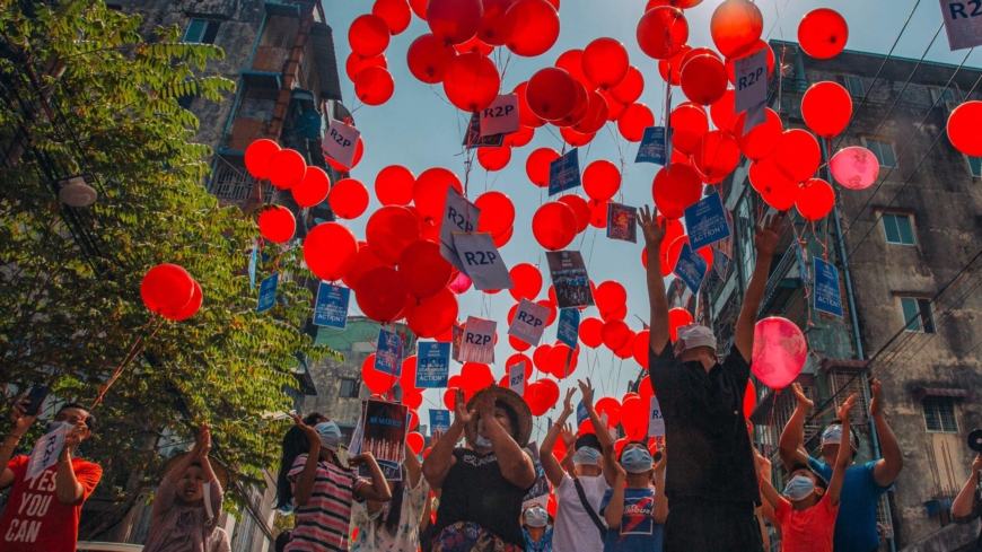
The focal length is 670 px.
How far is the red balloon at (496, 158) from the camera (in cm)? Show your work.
Edges: (476, 156), (511, 156)
Physical span ~ 36.0 cm
Span in pixels = 511 - 476 = 35 px
Depth = focal length * physical span / span in pixels = 670 * 36.0 / 35 = 689.1 cm
